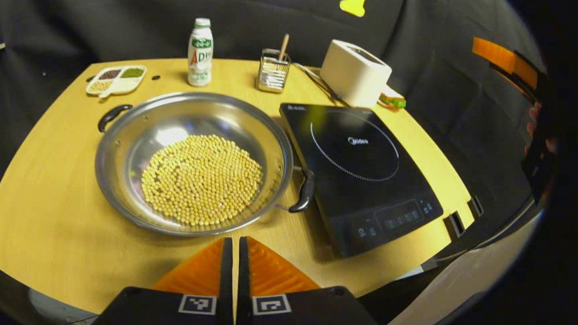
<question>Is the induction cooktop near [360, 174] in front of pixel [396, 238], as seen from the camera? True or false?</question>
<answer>False.</answer>
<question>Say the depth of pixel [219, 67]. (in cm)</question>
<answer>61 centimetres.</answer>
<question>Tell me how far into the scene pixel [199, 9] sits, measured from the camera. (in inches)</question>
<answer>20 inches.</answer>
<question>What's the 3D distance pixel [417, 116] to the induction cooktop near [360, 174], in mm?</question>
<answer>903 millimetres.</answer>
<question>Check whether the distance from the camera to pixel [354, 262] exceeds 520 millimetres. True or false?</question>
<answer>False.</answer>
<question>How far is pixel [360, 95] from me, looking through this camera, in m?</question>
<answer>0.57 metres.</answer>
